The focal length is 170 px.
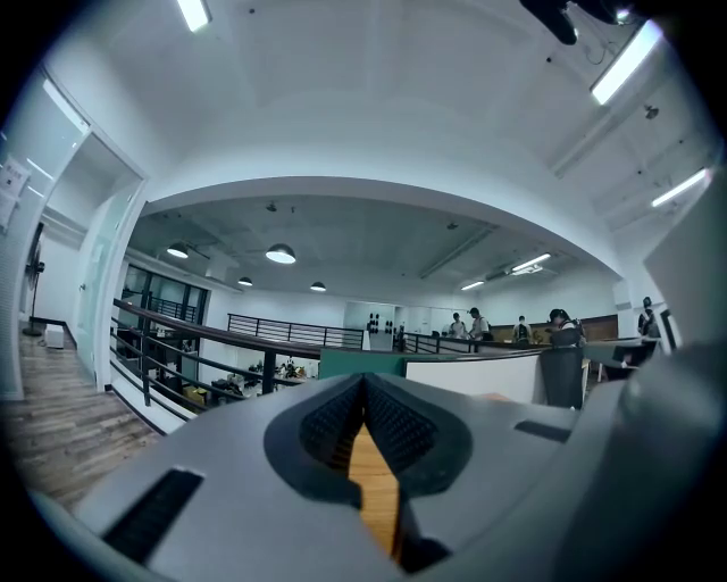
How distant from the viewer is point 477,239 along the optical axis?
3325 millimetres

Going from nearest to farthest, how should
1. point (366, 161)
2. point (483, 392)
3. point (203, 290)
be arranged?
point (483, 392) < point (366, 161) < point (203, 290)

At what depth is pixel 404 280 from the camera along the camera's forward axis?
513.6 cm

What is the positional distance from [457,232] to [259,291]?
565.7 cm

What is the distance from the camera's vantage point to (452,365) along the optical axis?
835 mm

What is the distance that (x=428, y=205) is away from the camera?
4.182 feet

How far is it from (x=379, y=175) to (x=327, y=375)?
4.509 feet

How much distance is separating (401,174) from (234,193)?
1.45 metres

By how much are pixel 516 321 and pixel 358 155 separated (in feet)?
19.60

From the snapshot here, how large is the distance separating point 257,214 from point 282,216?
54.3 centimetres

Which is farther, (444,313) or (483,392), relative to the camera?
(444,313)

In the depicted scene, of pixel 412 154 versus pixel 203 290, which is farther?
pixel 203 290

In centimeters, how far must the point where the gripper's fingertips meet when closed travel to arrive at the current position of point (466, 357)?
104.5

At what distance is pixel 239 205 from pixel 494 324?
7608mm

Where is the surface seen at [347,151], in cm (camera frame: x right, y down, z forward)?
(-11.8, -112.5, 115.9)

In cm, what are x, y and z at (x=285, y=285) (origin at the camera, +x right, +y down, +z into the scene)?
(-231.7, -13.4, 496.2)

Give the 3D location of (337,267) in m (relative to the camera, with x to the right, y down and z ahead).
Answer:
(-0.714, -0.684, 5.097)

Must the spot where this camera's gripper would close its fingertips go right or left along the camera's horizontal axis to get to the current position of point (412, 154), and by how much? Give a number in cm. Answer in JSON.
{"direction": "right", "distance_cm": 42.7}

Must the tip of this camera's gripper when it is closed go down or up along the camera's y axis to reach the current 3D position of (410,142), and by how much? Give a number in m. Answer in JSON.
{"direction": "up", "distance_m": 1.371}

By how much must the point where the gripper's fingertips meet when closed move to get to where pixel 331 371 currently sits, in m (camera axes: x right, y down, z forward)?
(-0.167, 0.371, 0.728)

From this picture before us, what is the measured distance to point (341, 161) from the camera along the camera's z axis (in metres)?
1.14

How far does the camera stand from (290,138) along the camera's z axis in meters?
1.18

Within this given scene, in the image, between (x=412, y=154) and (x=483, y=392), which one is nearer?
(x=483, y=392)

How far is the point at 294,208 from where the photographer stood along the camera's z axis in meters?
2.91

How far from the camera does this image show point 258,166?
1.12 metres

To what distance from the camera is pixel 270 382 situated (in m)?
0.88

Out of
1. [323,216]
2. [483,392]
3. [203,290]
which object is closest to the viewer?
[483,392]
